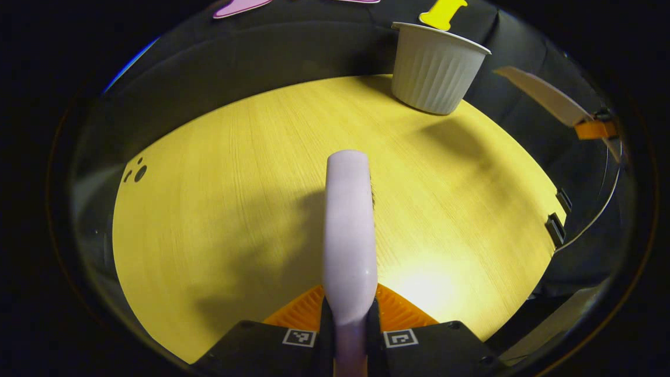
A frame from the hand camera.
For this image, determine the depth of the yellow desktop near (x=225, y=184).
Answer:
21.4 cm
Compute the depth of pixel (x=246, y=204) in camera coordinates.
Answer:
20.4 cm
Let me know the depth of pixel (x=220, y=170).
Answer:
22.4 cm
